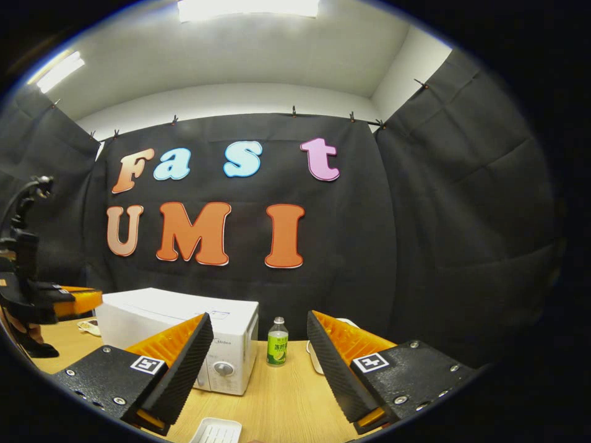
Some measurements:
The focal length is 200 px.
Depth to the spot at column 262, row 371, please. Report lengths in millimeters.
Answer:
436 mm from the camera.
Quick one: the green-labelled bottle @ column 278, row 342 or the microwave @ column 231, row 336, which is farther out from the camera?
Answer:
The green-labelled bottle.
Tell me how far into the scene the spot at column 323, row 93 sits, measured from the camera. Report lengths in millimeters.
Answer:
Roughly 1618 mm.
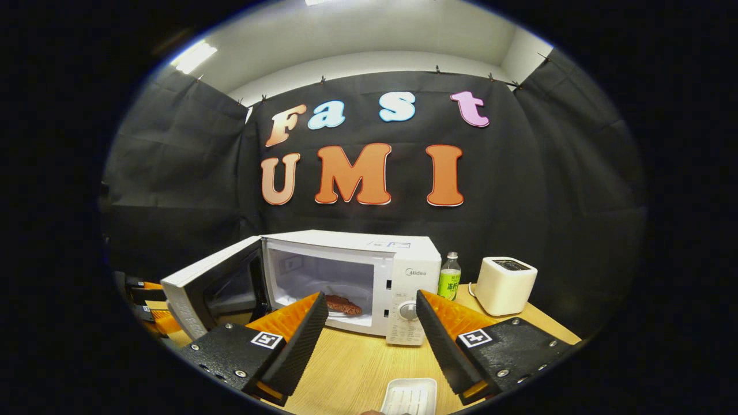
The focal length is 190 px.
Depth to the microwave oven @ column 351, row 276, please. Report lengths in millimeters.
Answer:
571 mm from the camera.
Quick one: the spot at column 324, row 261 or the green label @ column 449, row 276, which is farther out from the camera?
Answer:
The spot at column 324, row 261.
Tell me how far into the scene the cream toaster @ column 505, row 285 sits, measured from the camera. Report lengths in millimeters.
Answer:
Roughly 347 mm.
